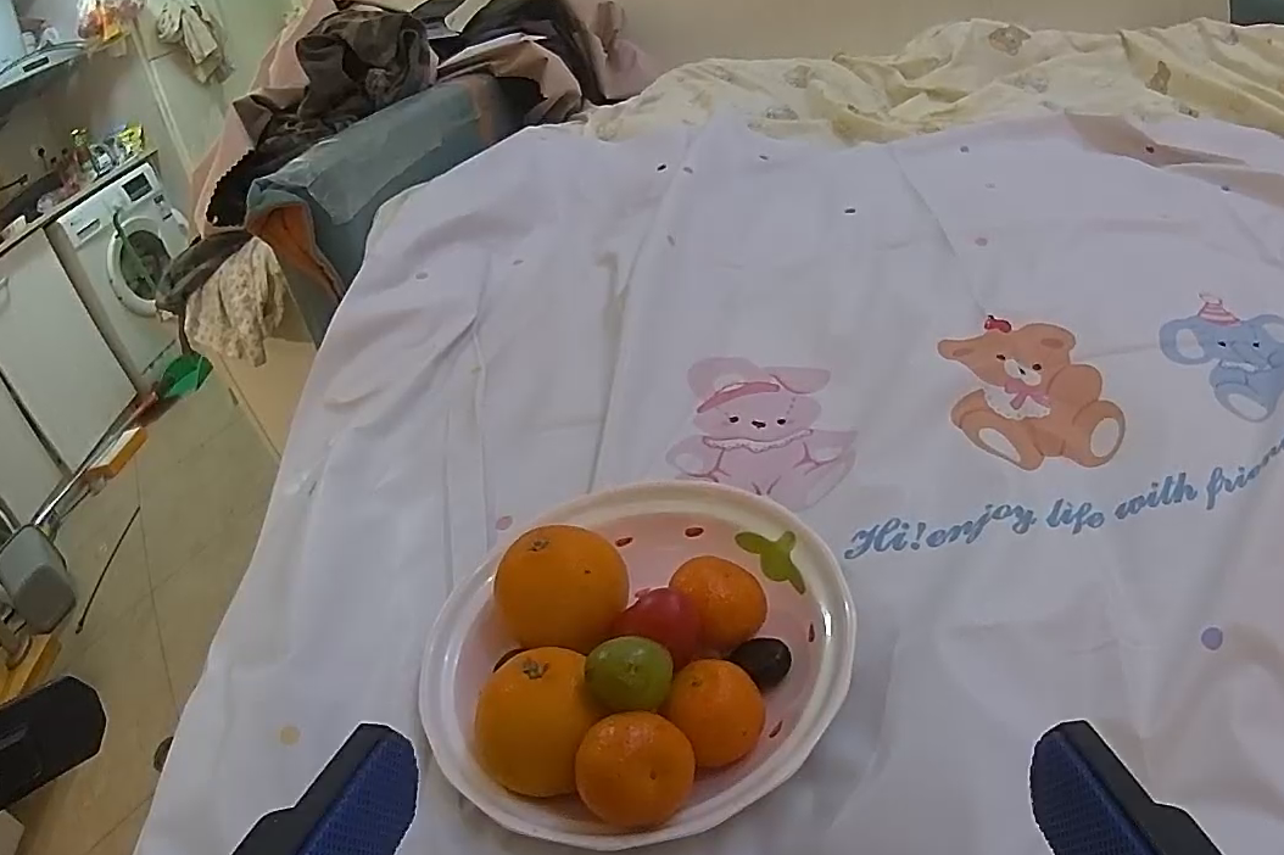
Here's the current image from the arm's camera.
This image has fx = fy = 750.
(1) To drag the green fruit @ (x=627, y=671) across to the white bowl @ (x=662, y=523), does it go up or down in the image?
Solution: up
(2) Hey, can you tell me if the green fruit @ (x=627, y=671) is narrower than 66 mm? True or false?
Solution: true
